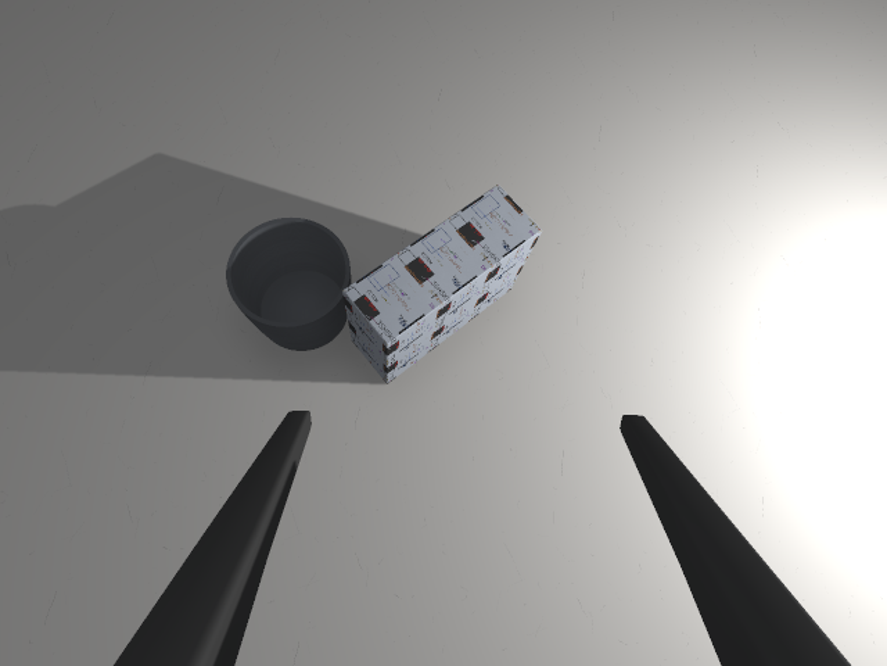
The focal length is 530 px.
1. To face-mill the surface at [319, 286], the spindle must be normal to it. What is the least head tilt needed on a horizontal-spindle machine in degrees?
~90°
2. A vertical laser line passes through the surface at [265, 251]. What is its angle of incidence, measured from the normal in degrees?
~86°
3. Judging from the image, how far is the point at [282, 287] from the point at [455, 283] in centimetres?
~19.6 cm
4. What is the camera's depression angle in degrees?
~70°
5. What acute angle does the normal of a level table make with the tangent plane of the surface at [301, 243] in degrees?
~4°
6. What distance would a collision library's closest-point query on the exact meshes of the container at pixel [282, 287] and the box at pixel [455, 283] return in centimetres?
~0.7 cm
